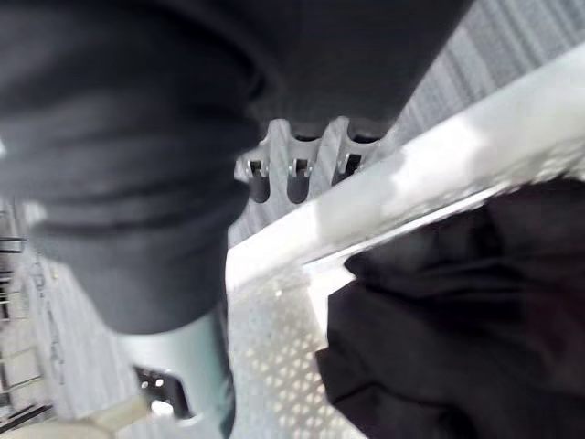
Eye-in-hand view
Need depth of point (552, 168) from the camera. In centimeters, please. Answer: 9.2
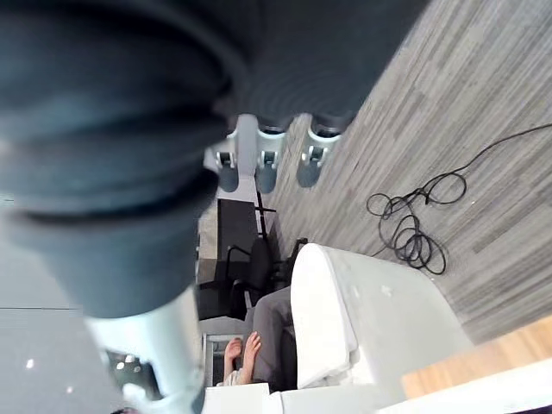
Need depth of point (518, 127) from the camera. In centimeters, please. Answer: 66.4
